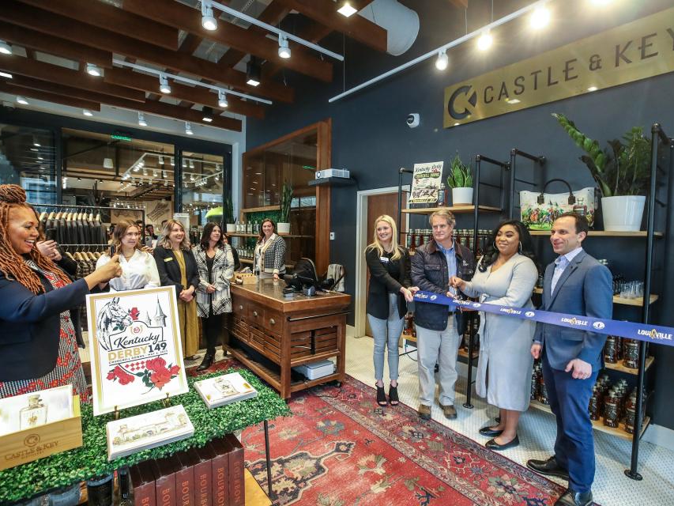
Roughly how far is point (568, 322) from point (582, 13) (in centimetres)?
257

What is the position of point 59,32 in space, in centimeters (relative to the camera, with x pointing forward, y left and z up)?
(398, 298, 238)

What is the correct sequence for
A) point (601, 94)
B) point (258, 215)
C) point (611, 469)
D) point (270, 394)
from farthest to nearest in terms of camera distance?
point (258, 215), point (601, 94), point (611, 469), point (270, 394)

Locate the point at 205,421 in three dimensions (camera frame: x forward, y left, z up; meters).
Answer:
(1.39, 0.50, -0.64)

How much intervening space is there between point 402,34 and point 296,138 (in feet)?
8.90

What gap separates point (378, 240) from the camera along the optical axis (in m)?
2.96

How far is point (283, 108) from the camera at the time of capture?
6670 mm

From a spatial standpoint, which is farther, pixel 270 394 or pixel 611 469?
pixel 611 469

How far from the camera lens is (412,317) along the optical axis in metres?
3.71

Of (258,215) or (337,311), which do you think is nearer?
(337,311)

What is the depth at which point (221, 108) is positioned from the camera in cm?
606

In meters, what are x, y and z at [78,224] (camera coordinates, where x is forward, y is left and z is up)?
(4.50, 3.15, 0.34)

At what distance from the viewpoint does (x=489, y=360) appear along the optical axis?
2.48 m

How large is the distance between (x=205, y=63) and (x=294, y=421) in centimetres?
466

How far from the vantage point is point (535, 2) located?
2857 mm

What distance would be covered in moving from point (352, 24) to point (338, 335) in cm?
316

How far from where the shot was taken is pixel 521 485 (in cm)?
206

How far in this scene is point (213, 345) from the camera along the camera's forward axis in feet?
13.1

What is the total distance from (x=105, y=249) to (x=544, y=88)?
556 centimetres

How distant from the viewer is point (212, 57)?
6035 mm

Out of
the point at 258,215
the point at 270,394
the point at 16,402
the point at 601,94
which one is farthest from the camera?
the point at 258,215

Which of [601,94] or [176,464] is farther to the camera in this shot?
[601,94]

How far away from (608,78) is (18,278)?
3861 mm
